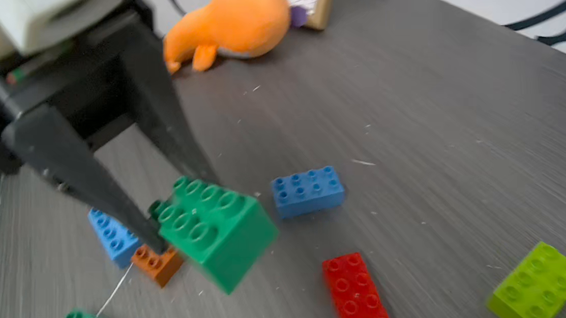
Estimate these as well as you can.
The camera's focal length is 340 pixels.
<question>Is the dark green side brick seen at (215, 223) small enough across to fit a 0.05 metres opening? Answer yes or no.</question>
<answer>yes</answer>
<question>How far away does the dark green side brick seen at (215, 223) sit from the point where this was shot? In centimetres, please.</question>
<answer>14.1</answer>
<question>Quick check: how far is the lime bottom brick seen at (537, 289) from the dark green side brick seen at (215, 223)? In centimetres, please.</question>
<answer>23.8</answer>
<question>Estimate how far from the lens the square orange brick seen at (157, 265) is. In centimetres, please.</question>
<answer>28.8</answer>
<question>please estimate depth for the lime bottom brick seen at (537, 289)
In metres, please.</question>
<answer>0.236</answer>
